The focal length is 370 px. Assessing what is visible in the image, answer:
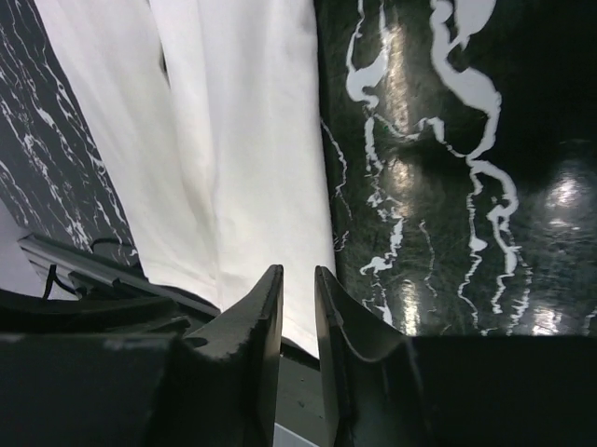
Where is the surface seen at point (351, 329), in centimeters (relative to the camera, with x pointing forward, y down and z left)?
(8.5, 2.4, -1.1)

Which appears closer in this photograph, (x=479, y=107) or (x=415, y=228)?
(x=479, y=107)

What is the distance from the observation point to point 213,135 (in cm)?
22.7

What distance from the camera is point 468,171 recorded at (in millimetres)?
157

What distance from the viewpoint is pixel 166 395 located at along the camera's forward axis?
42mm

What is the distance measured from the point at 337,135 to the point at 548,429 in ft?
0.55

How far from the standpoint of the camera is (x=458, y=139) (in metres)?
0.15

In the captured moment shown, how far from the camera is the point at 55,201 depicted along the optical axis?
1.499 ft

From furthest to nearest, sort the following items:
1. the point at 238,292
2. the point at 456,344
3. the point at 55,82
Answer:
the point at 55,82, the point at 238,292, the point at 456,344

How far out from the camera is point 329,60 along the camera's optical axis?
16.8cm

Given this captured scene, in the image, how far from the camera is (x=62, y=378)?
3.2 centimetres

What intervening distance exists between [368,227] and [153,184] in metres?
0.19

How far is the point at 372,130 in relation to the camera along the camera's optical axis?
173mm

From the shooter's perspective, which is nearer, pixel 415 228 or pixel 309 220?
pixel 415 228

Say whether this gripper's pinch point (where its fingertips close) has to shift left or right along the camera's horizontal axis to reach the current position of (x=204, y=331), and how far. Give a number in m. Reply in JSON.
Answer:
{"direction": "left", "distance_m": 0.021}

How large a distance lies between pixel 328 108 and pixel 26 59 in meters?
0.31

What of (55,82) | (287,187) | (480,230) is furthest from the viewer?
(55,82)

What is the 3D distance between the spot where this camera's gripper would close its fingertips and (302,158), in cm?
7.3

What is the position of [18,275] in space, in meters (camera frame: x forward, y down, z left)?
(0.682, 0.090, 0.537)

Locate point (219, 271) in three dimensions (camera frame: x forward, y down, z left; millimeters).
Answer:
(291, 35, 66)

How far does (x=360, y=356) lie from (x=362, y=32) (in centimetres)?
13.9

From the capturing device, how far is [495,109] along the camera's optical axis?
0.14m

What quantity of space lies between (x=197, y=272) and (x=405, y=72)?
0.25 metres

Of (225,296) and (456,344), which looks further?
(225,296)

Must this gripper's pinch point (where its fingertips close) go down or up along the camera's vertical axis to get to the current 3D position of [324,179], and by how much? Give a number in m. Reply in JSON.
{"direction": "up", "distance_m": 0.045}

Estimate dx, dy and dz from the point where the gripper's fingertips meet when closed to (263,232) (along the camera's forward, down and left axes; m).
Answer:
(0.095, -0.016, 0.024)

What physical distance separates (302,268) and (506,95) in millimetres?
150
